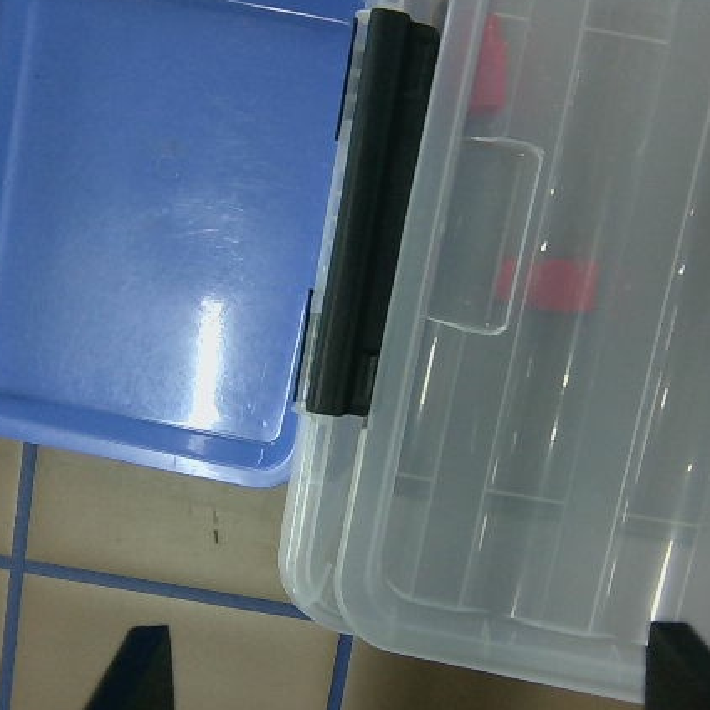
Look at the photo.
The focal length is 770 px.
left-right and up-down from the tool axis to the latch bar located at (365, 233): 0.007 metres to the left; 0.091 metres up
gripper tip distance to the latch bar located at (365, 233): 0.217 metres
